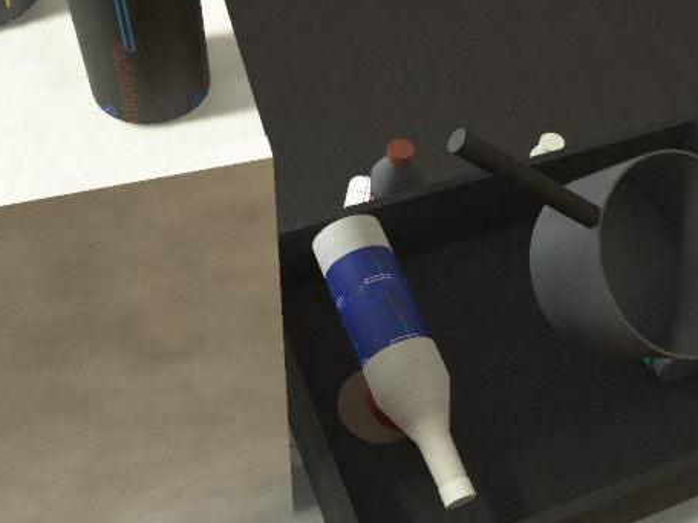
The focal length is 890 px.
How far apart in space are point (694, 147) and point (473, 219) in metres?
0.30

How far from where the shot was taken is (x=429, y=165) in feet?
7.97

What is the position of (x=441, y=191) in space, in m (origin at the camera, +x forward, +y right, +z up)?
(1.020, 0.107, 0.080)

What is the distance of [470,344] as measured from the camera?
40.71 inches

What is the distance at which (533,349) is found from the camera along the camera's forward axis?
1.03 metres

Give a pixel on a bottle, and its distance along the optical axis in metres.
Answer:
(392,344), 0.849 metres

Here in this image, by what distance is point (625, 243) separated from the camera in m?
0.95

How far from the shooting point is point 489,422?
977 mm

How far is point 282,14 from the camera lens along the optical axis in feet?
9.13

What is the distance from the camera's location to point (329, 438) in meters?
0.96

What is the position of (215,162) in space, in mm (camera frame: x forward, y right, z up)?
(479, -71, 53)

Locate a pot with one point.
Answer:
(649, 251)

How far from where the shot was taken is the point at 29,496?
723 mm
